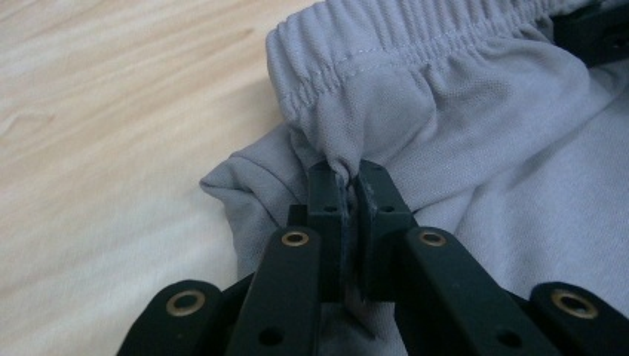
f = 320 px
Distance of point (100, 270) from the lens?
Around 0.108m.
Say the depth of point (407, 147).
Around 0.106m.
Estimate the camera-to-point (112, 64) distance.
Around 0.143m.
